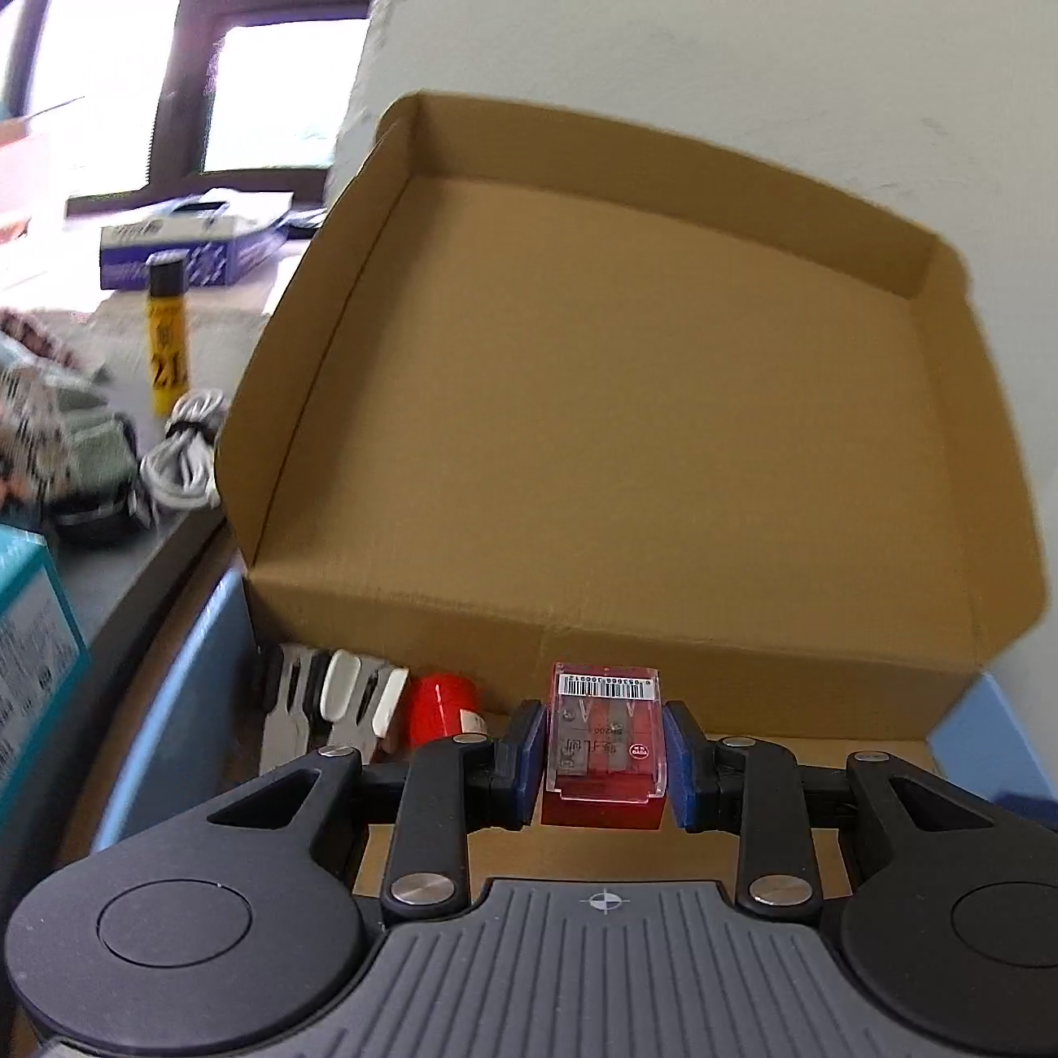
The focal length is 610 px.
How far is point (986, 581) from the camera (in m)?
0.257
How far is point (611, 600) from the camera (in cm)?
22.2
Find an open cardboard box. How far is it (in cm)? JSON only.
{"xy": [612, 390], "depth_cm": 25.4}
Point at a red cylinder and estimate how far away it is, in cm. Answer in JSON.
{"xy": [440, 705], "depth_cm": 20.1}
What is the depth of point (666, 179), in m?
0.289
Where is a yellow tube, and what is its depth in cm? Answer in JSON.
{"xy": [165, 335], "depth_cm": 27.0}
